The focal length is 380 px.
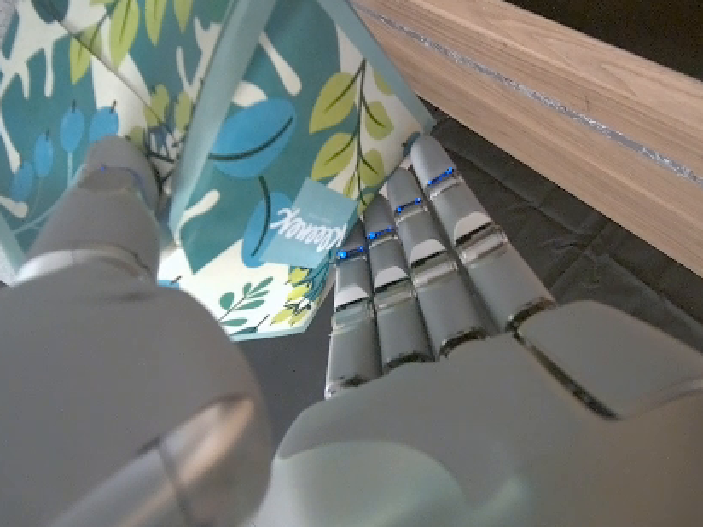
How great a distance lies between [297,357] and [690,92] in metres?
0.805

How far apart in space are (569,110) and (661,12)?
0.314 metres

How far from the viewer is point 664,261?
1.713ft

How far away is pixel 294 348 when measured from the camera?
90.8 centimetres

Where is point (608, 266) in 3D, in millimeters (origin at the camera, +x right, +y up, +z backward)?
(412, -5, -566)

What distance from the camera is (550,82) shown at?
0.382m

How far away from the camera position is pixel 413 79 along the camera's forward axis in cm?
77.0

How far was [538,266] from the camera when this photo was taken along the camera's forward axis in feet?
2.065

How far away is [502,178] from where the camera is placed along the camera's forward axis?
70.2 centimetres

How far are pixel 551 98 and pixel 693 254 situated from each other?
0.275 meters

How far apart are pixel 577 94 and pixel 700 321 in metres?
0.374

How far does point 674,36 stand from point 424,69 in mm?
589

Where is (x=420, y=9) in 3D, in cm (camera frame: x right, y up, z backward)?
(8.9, 29.1, -47.4)

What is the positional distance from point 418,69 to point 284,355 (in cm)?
63.6

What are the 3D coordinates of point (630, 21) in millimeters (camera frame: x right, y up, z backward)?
(105, 83, -133)

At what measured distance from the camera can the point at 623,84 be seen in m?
0.293

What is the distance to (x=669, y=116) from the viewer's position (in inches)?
11.02

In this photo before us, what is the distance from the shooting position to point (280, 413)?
0.892 meters
